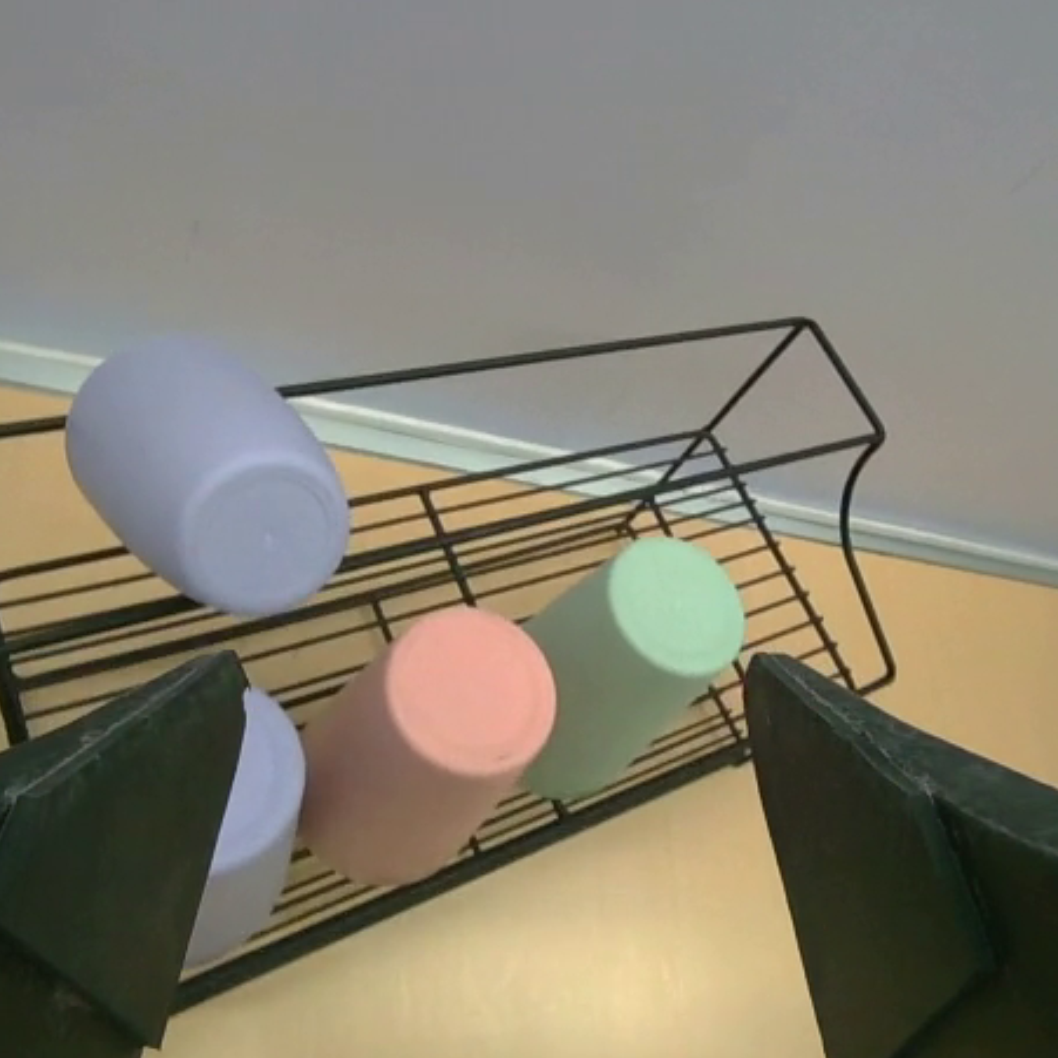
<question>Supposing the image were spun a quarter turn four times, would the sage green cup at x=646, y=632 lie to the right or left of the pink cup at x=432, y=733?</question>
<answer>right</answer>
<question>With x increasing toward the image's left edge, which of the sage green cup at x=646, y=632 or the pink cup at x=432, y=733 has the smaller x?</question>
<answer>the sage green cup</answer>
